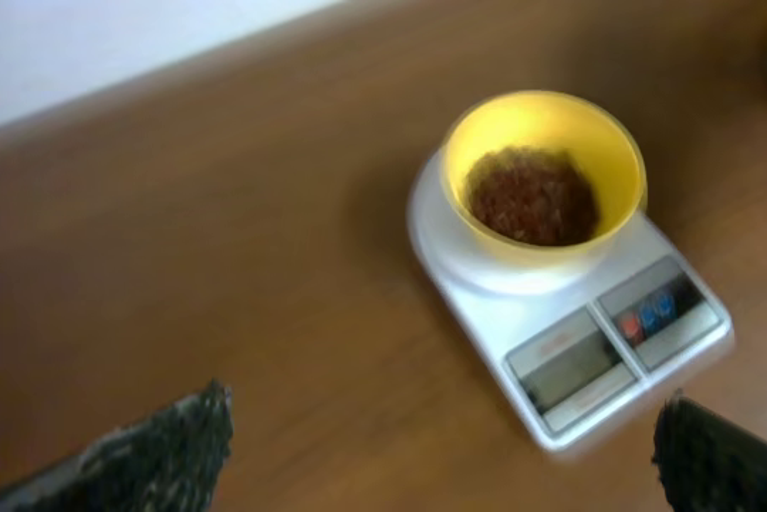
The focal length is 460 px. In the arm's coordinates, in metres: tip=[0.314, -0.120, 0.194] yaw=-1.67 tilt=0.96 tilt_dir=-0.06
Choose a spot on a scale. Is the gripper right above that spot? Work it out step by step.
Scale: pixel (590, 332)
Where the gripper would land: (466, 478)
Error right in the image ≈ 0.081 m
Error up in the image ≈ 0.084 m
Image right, in the arm's axes = (cos(yaw), sin(yaw)) = (cos(-1.67), sin(-1.67)) = (-0.099, -0.995)
Image up, in the arm's axes = (-sin(yaw), cos(yaw)) = (0.995, -0.099)
Move = error right × image right + error up × image up = 0.081 × (-0.099, -0.995) + 0.084 × (0.995, -0.099) = (0.076, -0.089) m
Goal = tip + move = (0.314, -0.120) + (0.076, -0.089) = (0.390, -0.209) m
Distance to move = √(0.076² + (-0.089)²) = 0.117 m
Lined up (within 0.02 m)? 0.117 ≥ 0.02, so no
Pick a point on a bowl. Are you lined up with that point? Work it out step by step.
Bowl: pixel (543, 120)
Where the gripper would land: (466, 478)
Error right in the image ≈ 0.056 m
Error up in the image ≈ 0.216 m
Image right, in the arm's axes = (cos(yaw), sin(yaw)) = (cos(-1.67), sin(-1.67)) = (-0.099, -0.995)
Image up, in the arm's axes = (-sin(yaw), cos(yaw)) = (0.995, -0.099)
Move = error right × image right + error up × image up = 0.056 × (-0.099, -0.995) + 0.216 × (0.995, -0.099) = (0.209, -0.077) m
Goal = tip + move = (0.314, -0.120) + (0.209, -0.077) = (0.523, -0.197) m
Distance to move = √(0.209² + (-0.077)²) = 0.223 m
Lined up (within 0.02 m)? 0.223 ≥ 0.02, so no
